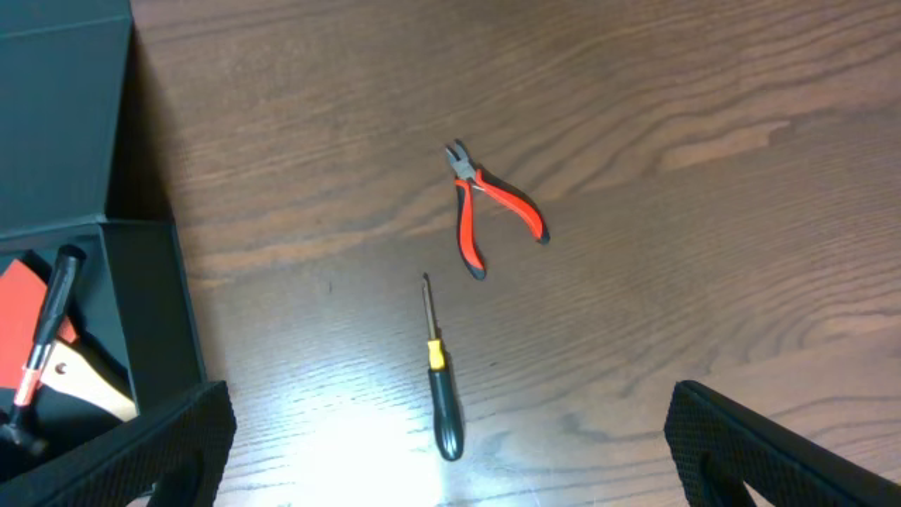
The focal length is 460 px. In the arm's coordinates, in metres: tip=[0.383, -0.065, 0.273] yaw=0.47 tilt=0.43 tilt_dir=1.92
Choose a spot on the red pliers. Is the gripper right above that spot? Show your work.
Red pliers: pixel (473, 176)
Spot straight below the gripper: (429, 293)
Offset right in the image ≈ 0.034 m
Offset up in the image ≈ 0.095 m
Image right, in the arm's axes = (cos(yaw), sin(yaw)) = (cos(0.47), sin(0.47)) = (0.892, 0.453)
Image up, in the arm's axes = (-sin(yaw), cos(yaw)) = (-0.453, 0.892)
Move = offset right · image right + offset up · image up = 0.034 · (0.892, 0.453) + 0.095 · (-0.453, 0.892) = (-0.013, 0.100) m
Goal = tip + move = (0.383, -0.065) + (-0.013, 0.100) = (0.370, 0.035) m
Length of the move = √((-0.013)² + 0.100²) = 0.101 m
Lined up (within 0.02 m)? 0.101 ≥ 0.02, so no
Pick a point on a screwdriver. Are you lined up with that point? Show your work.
Screwdriver: pixel (448, 417)
Spot straight below the gripper: (429, 293)
Offset right in the image ≈ 0.016 m
Offset up in the image ≈ -0.099 m
Image right, in the arm's axes = (cos(yaw), sin(yaw)) = (cos(0.47), sin(0.47)) = (0.892, 0.453)
Image up, in the arm's axes = (-sin(yaw), cos(yaw)) = (-0.453, 0.892)
Move = offset right · image right + offset up · image up = 0.016 · (0.892, 0.453) + (-0.099) · (-0.453, 0.892) = (0.059, -0.081) m
Goal = tip + move = (0.383, -0.065) + (0.059, -0.081) = (0.442, -0.146) m
Length of the move = √(0.059² + (-0.081)²) = 0.100 m
Lined up (within 0.02 m)? 0.100 ≥ 0.02, so no
